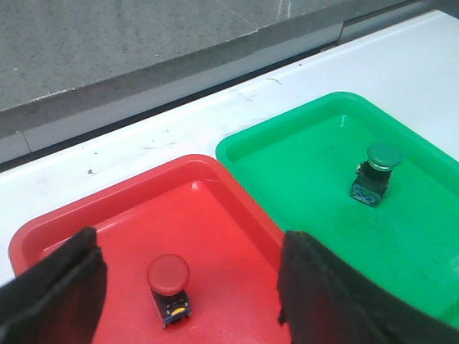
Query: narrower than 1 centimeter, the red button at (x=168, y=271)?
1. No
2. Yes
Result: 1
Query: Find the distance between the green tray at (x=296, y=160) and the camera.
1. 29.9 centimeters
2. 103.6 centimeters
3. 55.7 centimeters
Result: 3
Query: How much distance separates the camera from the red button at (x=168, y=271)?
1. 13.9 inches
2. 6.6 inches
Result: 1
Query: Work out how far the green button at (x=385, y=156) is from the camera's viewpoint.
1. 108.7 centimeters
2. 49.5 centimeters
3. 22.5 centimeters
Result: 2
